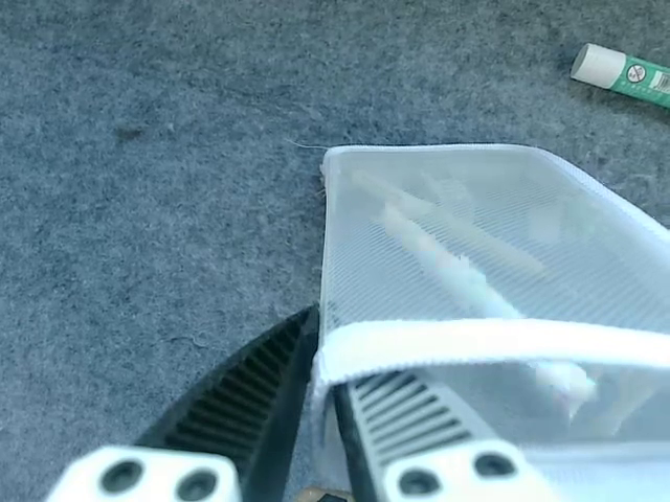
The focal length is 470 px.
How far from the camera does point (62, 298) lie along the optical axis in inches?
11.89

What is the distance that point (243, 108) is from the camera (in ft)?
0.978

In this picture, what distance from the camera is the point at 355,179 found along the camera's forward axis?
0.276 m

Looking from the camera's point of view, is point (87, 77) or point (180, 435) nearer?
point (180, 435)

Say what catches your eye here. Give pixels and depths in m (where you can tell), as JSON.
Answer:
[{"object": "white mesh pouch", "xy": [461, 252]}, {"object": "green glue stick", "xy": [623, 76], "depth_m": 0.269}]

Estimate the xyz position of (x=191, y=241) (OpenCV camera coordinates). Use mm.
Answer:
(-91, -7, 298)

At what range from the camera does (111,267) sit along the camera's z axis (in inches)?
11.84

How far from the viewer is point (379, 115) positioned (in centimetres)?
29.3

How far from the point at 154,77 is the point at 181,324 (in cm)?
15.8

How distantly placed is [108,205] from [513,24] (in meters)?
0.276

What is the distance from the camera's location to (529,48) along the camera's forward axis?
0.945ft

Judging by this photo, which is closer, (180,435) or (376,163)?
(180,435)

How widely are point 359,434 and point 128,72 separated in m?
0.296

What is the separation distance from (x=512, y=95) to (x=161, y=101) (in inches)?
8.60

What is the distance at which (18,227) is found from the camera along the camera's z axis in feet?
1.001

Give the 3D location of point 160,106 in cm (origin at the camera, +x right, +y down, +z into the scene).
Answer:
(-11.1, -9.3, 30.1)

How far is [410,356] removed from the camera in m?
0.101
